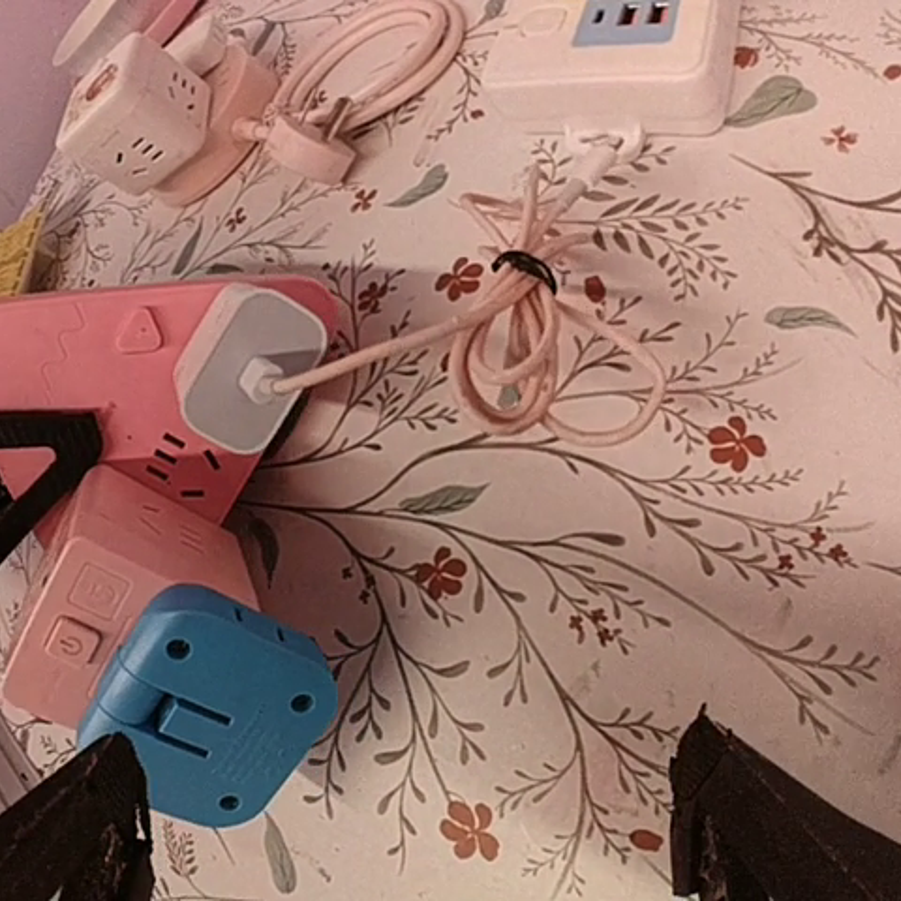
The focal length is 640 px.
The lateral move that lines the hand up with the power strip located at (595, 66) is 6 centimeters to the right.
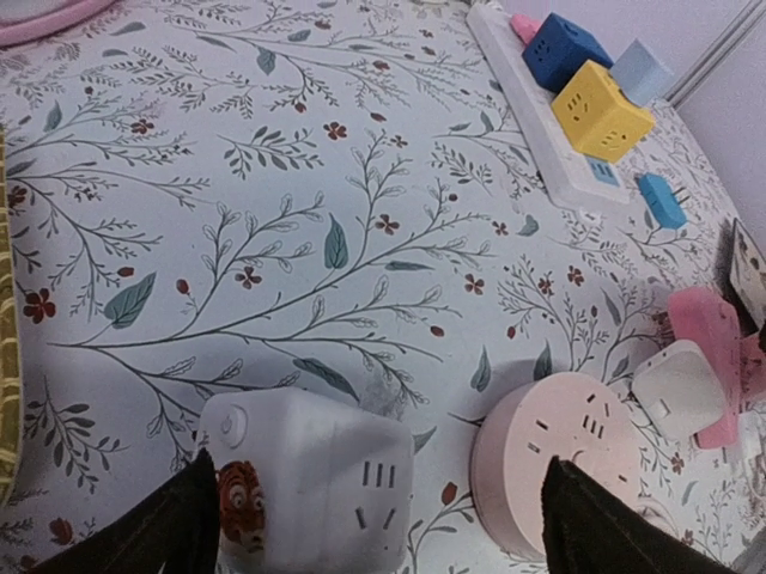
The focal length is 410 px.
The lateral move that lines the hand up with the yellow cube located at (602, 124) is 17 centimeters to the right.
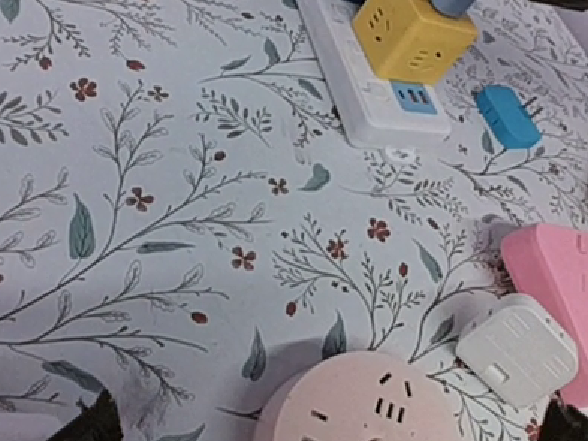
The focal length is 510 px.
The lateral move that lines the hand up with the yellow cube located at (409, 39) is 5 centimeters to the right.
